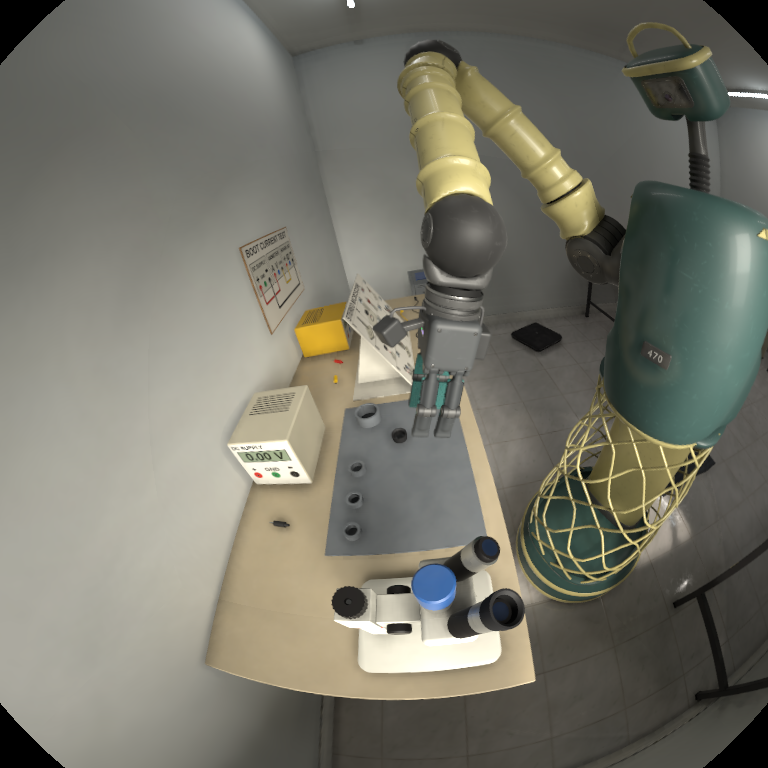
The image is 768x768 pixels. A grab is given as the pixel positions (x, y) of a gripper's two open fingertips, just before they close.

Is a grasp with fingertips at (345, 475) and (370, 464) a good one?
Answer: Yes

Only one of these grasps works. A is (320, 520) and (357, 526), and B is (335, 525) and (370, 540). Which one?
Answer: B

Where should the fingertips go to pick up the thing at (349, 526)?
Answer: [[339, 540], [366, 524]]

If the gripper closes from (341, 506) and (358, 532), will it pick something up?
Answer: No

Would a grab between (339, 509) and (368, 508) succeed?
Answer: No

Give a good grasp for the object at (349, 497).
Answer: [[342, 508], [367, 495]]

